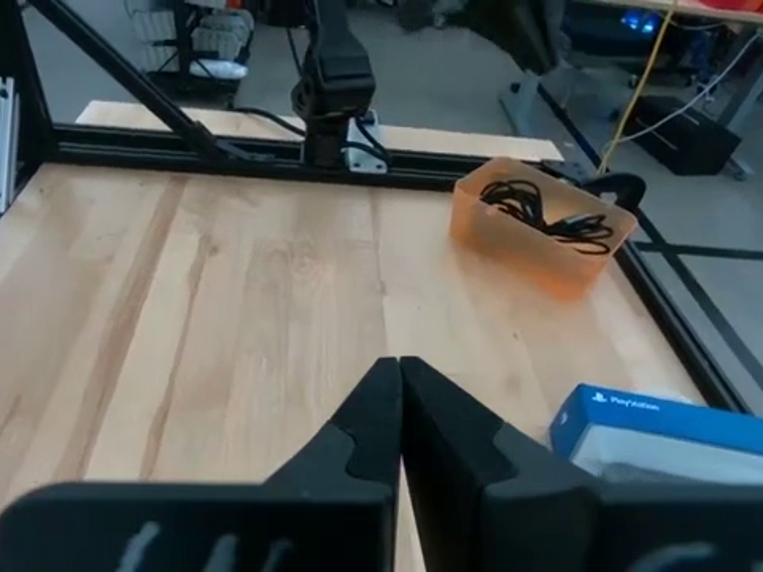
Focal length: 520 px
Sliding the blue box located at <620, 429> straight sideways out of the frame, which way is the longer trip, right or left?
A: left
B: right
A
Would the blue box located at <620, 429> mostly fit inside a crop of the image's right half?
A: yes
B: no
A
